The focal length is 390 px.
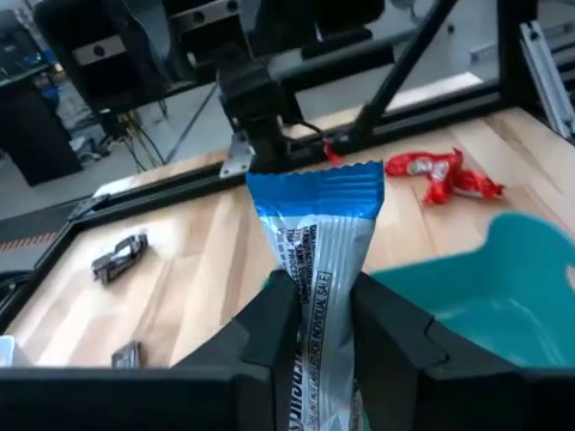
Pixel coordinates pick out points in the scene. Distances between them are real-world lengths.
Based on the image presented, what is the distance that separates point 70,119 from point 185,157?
7.794 feet

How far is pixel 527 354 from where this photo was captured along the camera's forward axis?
260 mm

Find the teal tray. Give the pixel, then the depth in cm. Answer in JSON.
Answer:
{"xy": [522, 287], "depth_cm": 27.9}

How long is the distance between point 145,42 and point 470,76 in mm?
610

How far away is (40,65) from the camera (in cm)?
399.6

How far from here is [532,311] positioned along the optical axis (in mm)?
276

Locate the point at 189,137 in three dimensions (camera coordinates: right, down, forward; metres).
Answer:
(-0.914, -0.734, 3.633)

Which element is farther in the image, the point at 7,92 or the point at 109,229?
the point at 7,92

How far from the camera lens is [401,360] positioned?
63mm

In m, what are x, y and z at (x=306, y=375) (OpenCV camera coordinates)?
(0.004, 0.038, 0.091)

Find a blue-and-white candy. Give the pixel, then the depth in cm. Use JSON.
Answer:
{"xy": [318, 256], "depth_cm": 9.1}

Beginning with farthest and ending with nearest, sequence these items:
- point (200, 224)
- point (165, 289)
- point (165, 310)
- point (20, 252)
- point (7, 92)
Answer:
point (7, 92) > point (20, 252) > point (200, 224) > point (165, 289) > point (165, 310)

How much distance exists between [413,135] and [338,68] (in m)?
0.36

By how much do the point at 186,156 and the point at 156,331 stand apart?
119.67 inches

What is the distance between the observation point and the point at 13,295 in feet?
1.74

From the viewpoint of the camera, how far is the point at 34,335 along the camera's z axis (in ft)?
1.53

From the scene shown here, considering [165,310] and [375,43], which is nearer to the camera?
[165,310]

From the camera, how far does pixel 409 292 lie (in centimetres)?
30.4

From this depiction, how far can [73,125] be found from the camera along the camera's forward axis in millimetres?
4685
